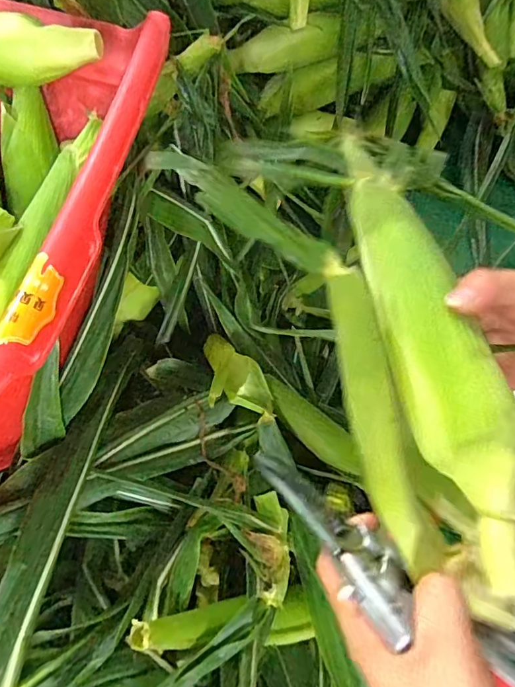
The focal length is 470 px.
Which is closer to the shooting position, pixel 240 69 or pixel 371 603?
pixel 371 603

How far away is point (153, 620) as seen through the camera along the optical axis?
339 millimetres

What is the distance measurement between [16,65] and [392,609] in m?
0.45

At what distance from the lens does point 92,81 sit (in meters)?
0.38

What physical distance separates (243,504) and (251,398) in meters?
0.08

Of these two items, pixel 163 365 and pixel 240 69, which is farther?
pixel 240 69

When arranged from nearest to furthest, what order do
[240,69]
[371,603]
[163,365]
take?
[371,603] < [163,365] < [240,69]

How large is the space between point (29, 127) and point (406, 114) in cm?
48.1

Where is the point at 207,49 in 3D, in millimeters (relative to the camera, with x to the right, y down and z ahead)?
(-46, -267, 387)

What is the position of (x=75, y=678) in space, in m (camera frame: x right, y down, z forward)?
(-0.122, 0.212, 0.333)

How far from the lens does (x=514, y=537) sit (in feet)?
0.90

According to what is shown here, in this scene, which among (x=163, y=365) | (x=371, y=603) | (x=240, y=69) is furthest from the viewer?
(x=240, y=69)

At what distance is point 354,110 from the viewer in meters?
0.62

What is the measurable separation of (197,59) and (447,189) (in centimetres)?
24.5

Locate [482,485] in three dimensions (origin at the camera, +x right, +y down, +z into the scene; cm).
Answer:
(11.7, 7.1, 27.1)

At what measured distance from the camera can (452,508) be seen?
298 millimetres

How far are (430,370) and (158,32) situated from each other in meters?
0.32

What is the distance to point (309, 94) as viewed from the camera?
0.57m

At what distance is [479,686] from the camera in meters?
0.24

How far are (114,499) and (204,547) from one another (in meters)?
0.08

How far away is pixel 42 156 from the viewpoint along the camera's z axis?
37.0 cm

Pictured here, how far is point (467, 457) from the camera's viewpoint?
0.27 m
